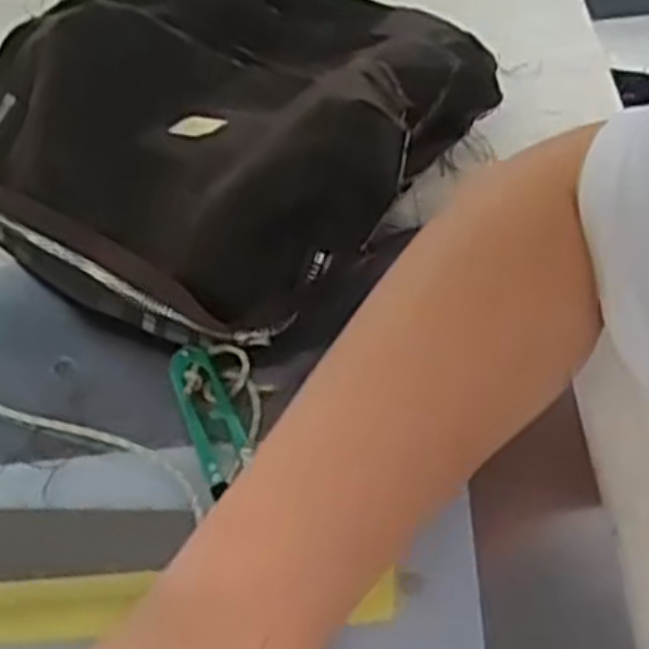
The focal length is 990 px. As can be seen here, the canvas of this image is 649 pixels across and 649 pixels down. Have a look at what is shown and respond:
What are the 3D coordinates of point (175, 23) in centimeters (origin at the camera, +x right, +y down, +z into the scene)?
(-8.7, -17.6, 57.5)

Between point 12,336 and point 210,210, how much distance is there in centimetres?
11.3

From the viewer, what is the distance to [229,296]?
43.3 centimetres

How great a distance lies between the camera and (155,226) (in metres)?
0.467

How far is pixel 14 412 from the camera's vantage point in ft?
1.454

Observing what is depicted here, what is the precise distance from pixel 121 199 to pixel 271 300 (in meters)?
0.113

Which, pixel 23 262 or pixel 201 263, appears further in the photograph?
pixel 23 262

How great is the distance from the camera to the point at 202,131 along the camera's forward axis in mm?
506

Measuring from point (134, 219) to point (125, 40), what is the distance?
12.4 cm

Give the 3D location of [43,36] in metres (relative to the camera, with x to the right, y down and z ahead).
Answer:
(-0.151, -0.155, 0.533)

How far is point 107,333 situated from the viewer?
1.520 ft

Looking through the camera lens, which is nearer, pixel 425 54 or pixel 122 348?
pixel 122 348

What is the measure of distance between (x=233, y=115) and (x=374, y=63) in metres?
0.079

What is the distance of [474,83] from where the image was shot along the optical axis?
51.3cm

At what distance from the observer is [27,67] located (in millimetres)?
537

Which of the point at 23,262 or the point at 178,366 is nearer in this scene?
the point at 178,366

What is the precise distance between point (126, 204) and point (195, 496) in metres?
0.165

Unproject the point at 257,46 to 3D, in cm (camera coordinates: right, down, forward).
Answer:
(-4.0, -16.5, 58.4)

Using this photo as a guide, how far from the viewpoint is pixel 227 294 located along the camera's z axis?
433mm

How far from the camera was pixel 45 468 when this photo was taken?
1.377 feet

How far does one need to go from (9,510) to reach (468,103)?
11.58 inches
